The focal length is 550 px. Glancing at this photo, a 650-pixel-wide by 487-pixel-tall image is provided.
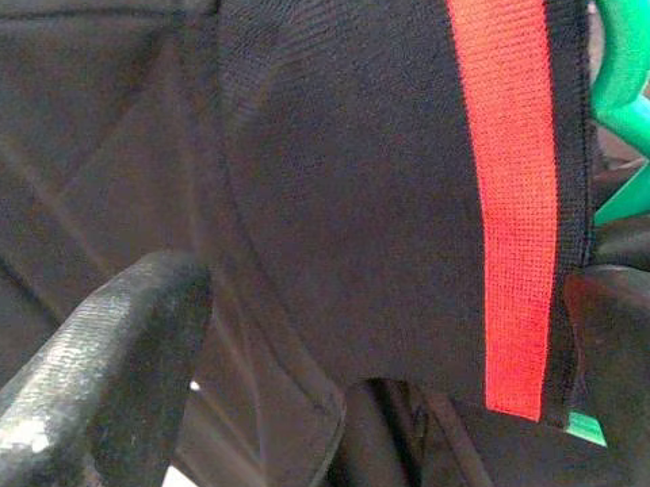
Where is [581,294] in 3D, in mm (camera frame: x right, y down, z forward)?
(45, 9, 94)

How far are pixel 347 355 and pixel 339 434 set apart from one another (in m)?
0.040

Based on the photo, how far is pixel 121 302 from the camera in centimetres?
7.4

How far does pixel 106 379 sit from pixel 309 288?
0.249 ft

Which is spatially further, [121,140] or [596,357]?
[121,140]

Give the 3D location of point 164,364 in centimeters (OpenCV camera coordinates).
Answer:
(-2.2, 1.7, 7.7)

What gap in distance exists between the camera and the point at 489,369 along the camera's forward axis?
119mm

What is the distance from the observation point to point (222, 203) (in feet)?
0.427

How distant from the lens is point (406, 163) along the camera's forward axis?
0.330 ft

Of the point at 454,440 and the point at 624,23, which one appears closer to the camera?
the point at 624,23

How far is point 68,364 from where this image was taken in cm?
6.3

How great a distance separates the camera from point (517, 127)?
89mm

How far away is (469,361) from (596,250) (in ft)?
0.126

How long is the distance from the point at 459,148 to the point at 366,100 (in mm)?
18

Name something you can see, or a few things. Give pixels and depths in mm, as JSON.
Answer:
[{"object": "red-striped collar", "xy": [360, 173], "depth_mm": 106}]

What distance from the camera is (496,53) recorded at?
8.4 centimetres

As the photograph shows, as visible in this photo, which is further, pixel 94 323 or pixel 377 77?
pixel 377 77

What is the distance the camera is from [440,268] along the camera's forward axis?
0.368 ft
